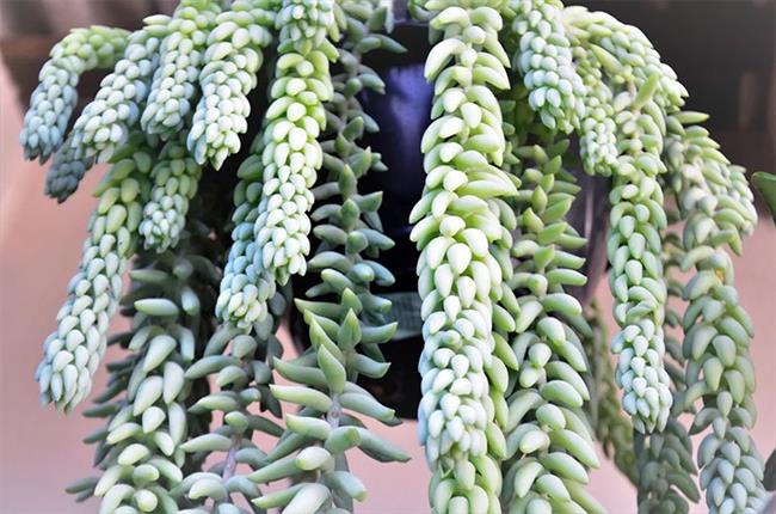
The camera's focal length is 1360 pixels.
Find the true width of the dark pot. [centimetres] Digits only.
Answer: 14
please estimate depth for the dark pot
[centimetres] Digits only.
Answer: 50
